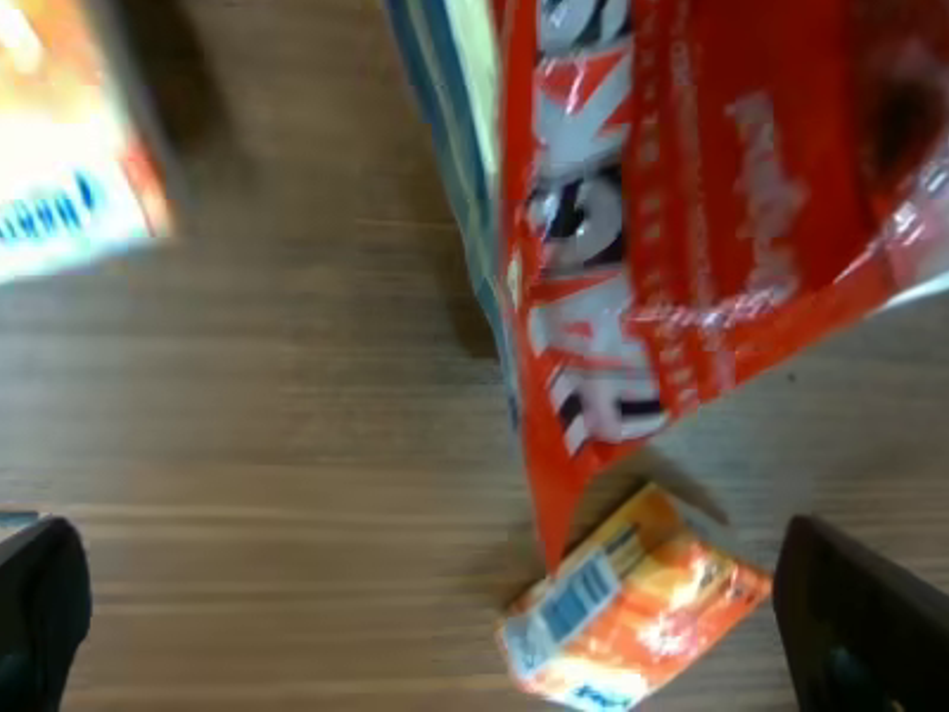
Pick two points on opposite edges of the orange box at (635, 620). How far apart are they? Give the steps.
Actual size ~ 5.0 cm
Endpoints: (574, 552), (680, 671)
Size in the image = sqrt((680 - 574)**2 + (671 - 552)**2) = 159 px
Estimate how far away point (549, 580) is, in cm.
24.3
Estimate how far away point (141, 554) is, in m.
0.212
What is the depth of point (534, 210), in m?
0.112
